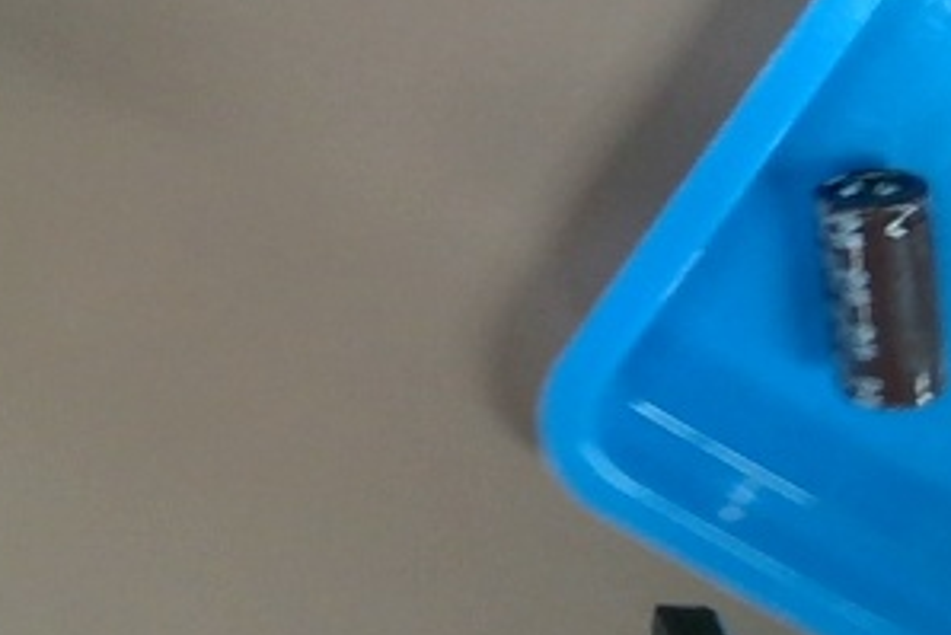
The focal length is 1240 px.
Prompt: Teleop here, how wide is the dark brown cylindrical capacitor located at (882,291) so I can set the jaws? I need it in centimetres. Number only.
Response: 2.6

Prompt: For this image, determine the depth of the dark brown cylindrical capacitor located at (882,291). I need it in centimetres. Number only.
Response: 32.4

Prompt: how long is the thing, the dark brown cylindrical capacitor located at (882,291)
I need it in centimetres. Number only.
Response: 6.5

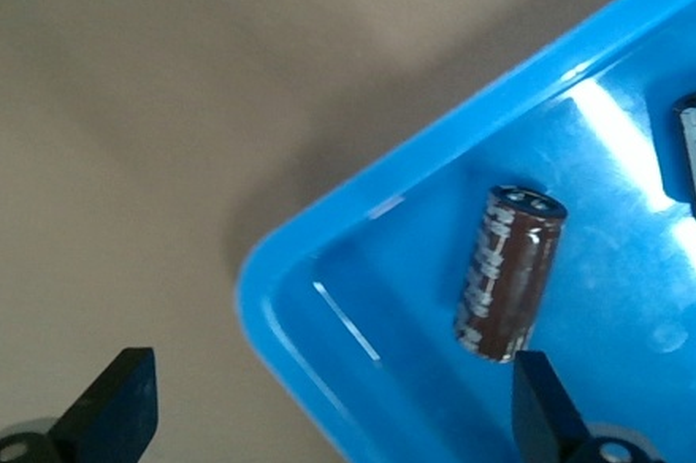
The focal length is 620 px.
Prompt: For this image, determine the depth of the dark brown cylindrical capacitor located at (520,225). I need it in centimetres. Number only.
Response: 21.2

